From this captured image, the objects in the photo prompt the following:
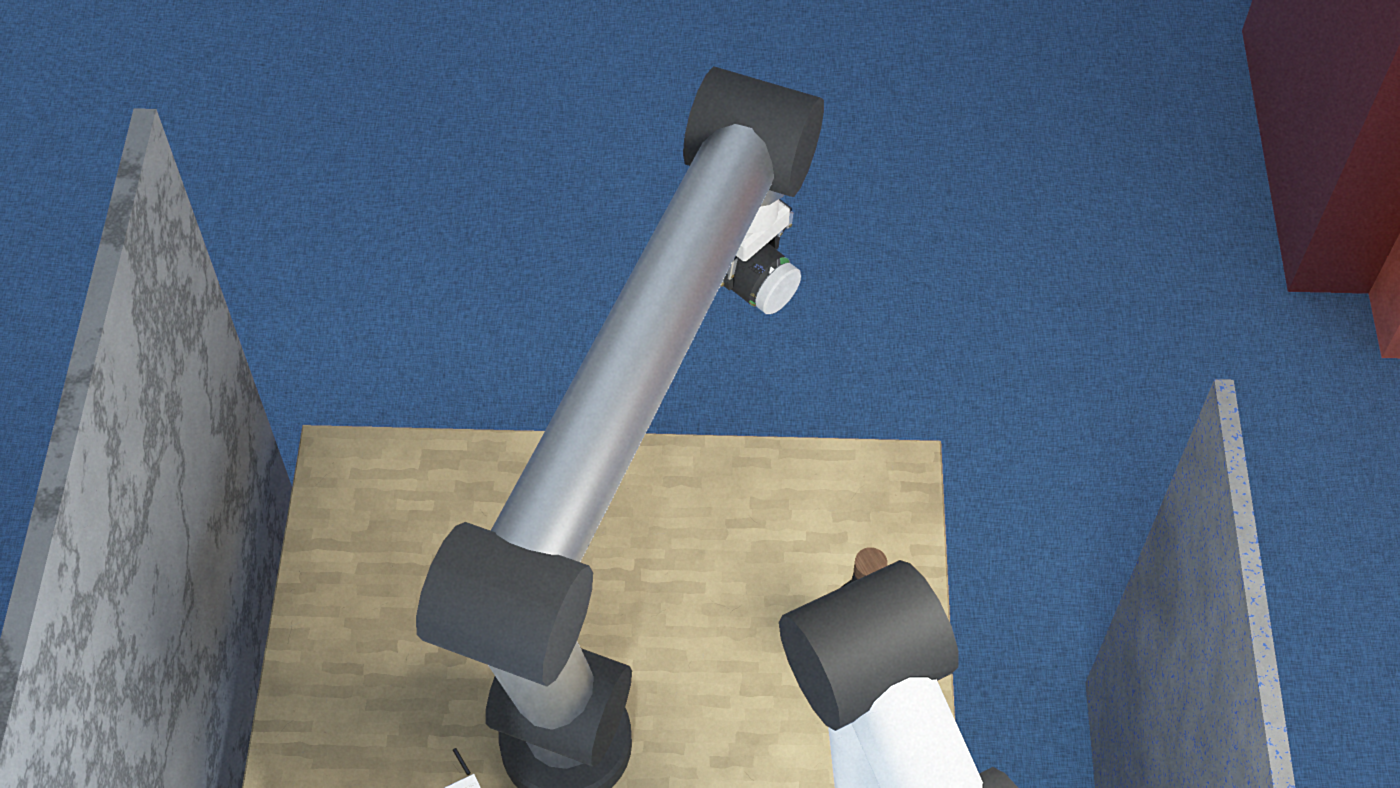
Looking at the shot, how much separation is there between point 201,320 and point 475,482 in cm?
36.6

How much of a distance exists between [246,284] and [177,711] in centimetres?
132.9

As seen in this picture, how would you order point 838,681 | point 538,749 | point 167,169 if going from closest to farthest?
point 838,681 < point 167,169 < point 538,749

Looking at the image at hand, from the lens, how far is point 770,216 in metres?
1.884

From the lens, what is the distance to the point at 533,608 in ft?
4.685

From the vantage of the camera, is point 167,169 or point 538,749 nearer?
point 167,169

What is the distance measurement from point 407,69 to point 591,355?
1.763 metres

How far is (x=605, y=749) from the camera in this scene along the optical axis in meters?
1.781

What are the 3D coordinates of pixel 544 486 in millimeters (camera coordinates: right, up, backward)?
(-125, -74, -1505)

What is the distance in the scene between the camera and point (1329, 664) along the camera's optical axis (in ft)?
8.638

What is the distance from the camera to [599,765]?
5.981ft

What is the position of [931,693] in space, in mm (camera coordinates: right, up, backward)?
(175, -226, -1415)

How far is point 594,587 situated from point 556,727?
267mm

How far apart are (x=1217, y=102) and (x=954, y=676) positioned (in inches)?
46.62

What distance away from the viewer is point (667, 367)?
160.7 cm

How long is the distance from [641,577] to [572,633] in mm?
481

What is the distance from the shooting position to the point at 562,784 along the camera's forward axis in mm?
1812

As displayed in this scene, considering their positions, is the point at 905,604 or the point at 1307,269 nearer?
the point at 905,604

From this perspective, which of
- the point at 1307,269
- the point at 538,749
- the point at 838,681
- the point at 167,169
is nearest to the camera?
the point at 838,681

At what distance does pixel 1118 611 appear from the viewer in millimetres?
2412

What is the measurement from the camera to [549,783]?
1813 millimetres

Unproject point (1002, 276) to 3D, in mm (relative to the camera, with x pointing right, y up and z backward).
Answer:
(483, 188, -2997)

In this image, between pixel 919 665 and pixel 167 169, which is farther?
pixel 167 169
